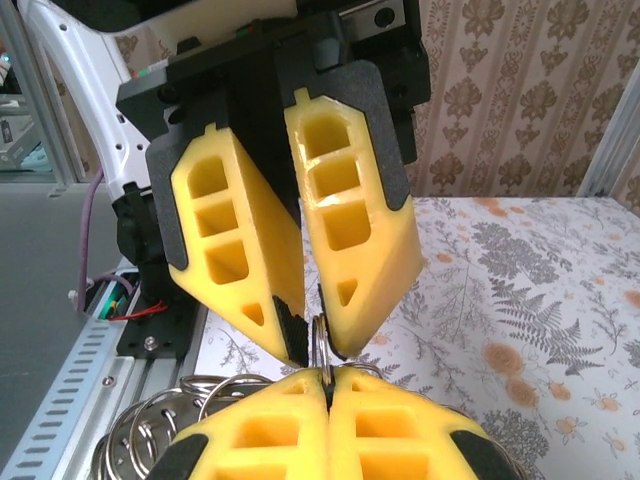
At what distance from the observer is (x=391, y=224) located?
0.300 ft

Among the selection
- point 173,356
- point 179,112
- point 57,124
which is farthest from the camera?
point 57,124

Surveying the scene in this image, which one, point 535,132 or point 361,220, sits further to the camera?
point 535,132

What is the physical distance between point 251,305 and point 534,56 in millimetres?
752

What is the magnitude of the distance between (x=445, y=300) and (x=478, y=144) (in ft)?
1.286

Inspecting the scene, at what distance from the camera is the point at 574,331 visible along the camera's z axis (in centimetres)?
44.8

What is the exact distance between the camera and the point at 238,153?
0.105m

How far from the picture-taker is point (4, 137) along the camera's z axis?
72.4cm

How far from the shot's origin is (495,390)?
380 millimetres

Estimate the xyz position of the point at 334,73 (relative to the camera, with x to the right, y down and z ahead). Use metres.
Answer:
(0.003, -0.043, 0.100)

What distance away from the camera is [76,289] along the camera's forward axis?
474 mm

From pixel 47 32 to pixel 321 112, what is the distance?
0.380 metres

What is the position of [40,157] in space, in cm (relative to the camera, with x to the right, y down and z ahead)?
(-53.9, -15.7, 73.7)

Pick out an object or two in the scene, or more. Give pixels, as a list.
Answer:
- top ring (318,341)

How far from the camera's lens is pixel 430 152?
0.745 meters

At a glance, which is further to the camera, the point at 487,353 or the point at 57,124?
the point at 57,124

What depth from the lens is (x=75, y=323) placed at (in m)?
0.430

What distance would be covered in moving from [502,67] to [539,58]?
0.209ft
